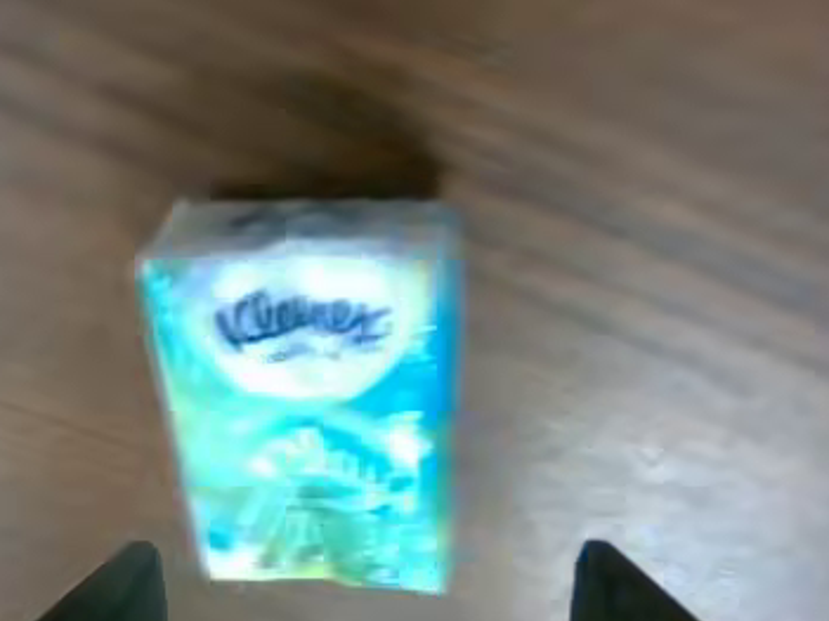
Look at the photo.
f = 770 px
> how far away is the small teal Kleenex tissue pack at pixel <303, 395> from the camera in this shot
Its depth is about 5.4 in.
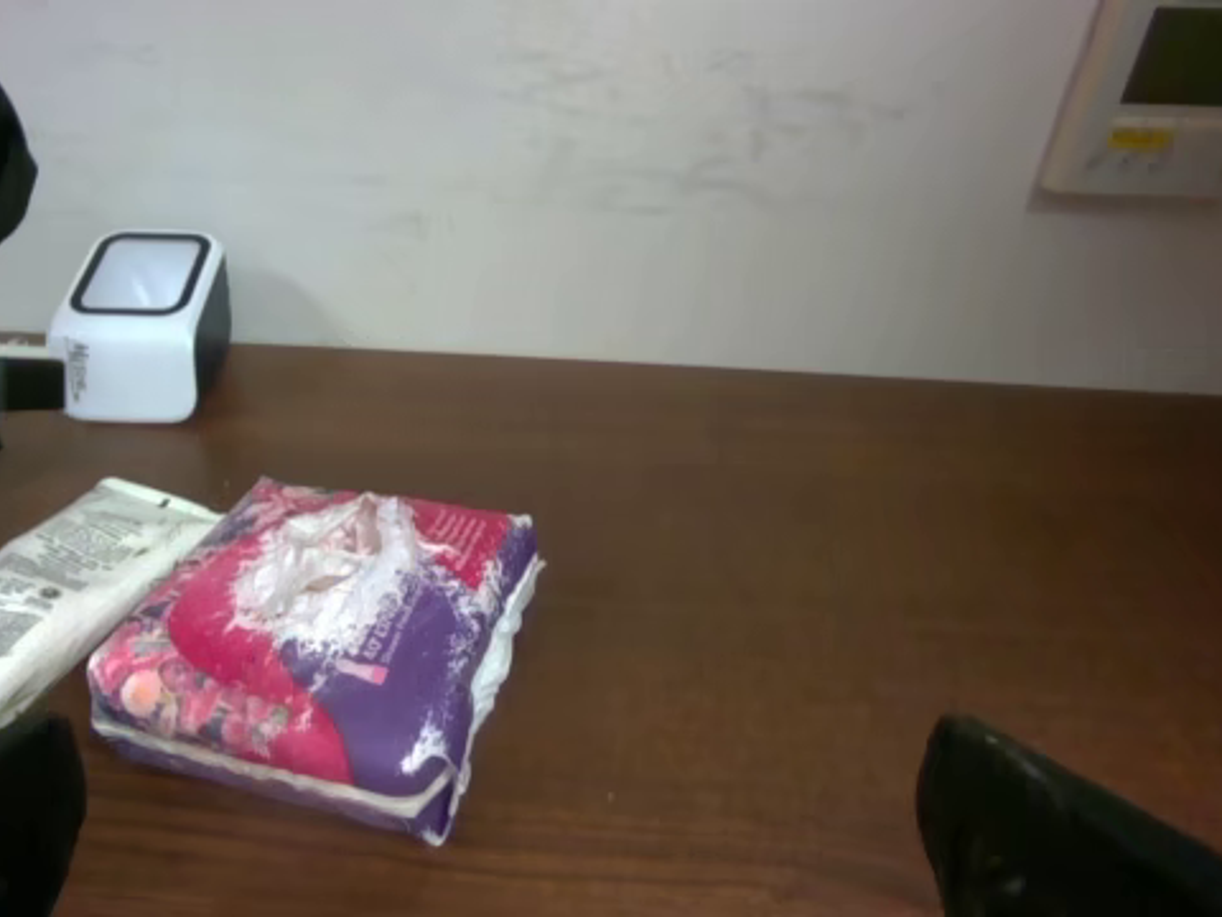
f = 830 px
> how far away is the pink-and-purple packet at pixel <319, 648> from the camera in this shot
Its depth is about 10.4 in.
